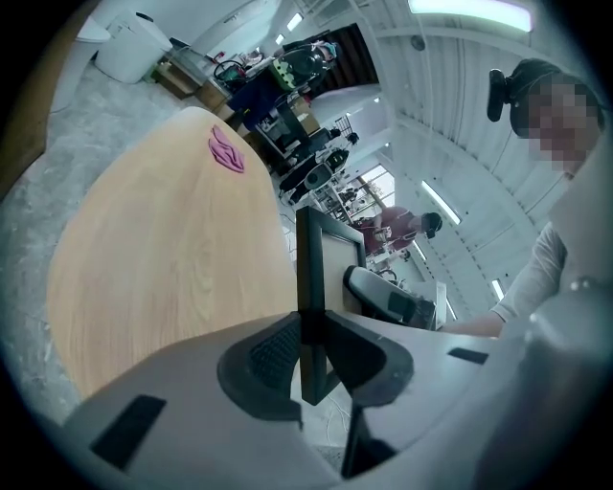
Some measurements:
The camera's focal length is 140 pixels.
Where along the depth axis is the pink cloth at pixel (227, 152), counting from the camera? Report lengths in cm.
40.3 cm.
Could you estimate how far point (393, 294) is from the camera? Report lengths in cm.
12.6 cm.
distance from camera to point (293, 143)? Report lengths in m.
2.288 m.
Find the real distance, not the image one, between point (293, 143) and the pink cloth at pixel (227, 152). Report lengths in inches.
94.5 in.
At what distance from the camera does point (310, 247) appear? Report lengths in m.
0.109 m.
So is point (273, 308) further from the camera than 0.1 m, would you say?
Yes.
